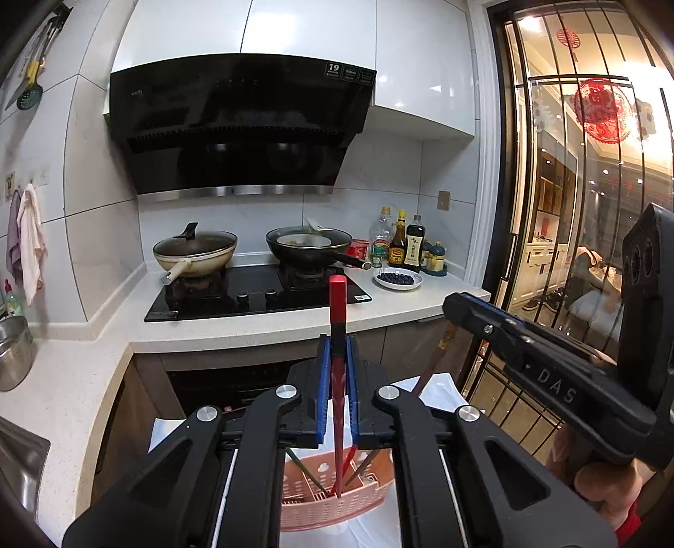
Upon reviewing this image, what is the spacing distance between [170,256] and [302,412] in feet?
2.658

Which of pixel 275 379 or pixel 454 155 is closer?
pixel 275 379

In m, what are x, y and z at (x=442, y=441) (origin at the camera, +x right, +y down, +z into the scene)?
(0.033, 0.053, 0.064)

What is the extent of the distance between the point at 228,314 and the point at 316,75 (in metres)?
0.791

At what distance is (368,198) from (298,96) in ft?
2.276

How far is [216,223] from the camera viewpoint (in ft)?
3.469

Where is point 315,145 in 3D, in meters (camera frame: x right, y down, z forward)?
(-0.088, -0.505, 0.935)

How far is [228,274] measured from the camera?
1.015 metres

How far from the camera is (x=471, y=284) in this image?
1062mm

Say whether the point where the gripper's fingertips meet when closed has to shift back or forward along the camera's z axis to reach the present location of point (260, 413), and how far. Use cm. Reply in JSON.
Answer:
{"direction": "back", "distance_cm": 6.0}

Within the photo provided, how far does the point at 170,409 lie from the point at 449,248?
4.465 ft

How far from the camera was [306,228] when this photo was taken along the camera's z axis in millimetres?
976

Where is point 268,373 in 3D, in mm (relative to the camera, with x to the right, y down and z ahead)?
(-209, 302, 730)

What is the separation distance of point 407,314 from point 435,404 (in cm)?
35.3

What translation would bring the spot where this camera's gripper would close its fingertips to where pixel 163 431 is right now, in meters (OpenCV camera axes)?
(-0.351, 0.282, 0.231)

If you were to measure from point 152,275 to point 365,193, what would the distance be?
1107mm

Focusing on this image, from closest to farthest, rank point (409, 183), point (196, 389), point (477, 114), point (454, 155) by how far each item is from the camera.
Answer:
1. point (196, 389)
2. point (477, 114)
3. point (454, 155)
4. point (409, 183)

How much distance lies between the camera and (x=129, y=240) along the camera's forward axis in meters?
0.813

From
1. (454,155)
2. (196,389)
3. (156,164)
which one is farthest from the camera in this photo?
(454,155)

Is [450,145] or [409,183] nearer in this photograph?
[450,145]

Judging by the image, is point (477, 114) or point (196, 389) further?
point (477, 114)

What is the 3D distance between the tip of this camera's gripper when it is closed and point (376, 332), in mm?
717

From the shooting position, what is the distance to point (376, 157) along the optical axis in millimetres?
1223

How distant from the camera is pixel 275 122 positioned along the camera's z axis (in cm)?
71.2

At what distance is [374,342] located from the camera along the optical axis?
32.79 inches

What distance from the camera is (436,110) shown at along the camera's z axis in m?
0.818

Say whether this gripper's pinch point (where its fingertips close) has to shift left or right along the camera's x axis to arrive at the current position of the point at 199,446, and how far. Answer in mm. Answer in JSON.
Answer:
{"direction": "left", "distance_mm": 39}
